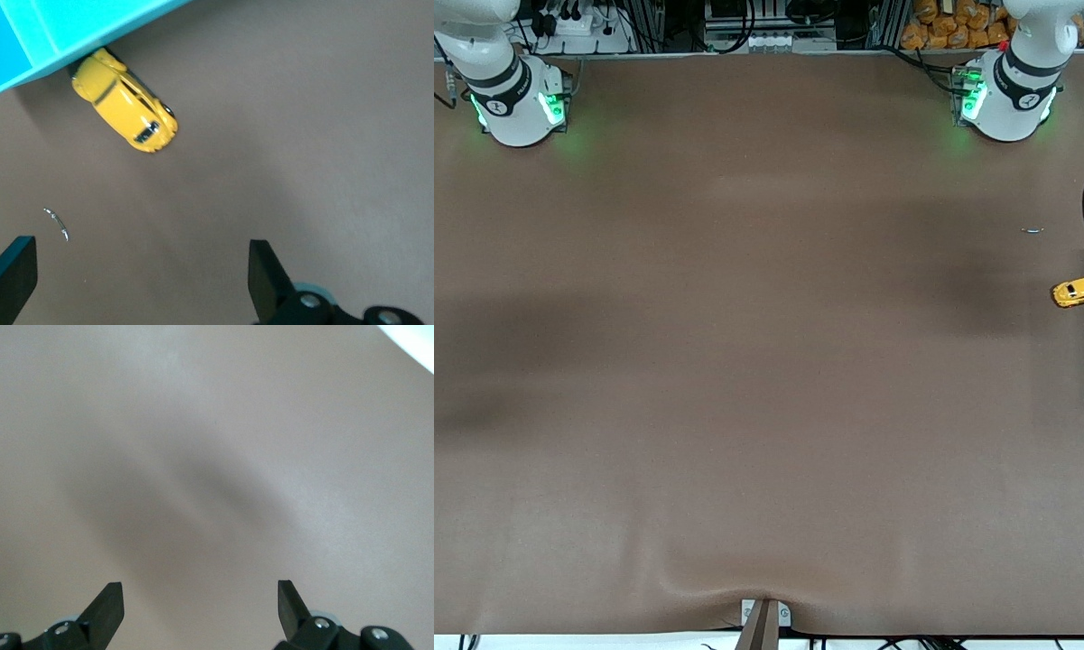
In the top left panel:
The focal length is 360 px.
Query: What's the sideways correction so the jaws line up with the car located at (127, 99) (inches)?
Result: 0.9 in to the left
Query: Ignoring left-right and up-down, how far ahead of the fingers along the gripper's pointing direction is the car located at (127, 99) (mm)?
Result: 156 mm
